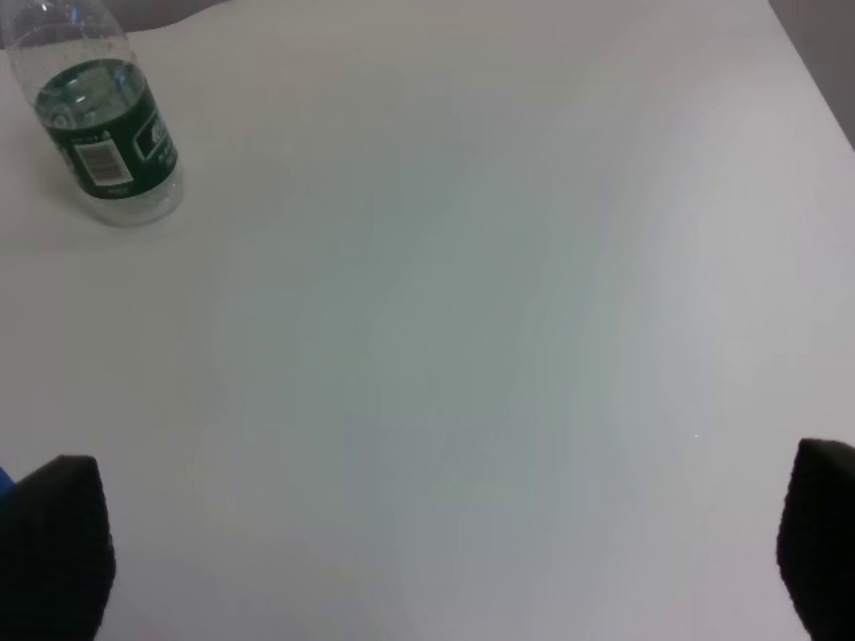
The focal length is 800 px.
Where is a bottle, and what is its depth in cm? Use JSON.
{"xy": [99, 134], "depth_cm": 40.5}
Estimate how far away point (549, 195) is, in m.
0.444
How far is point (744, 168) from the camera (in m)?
0.445
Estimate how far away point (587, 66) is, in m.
0.512
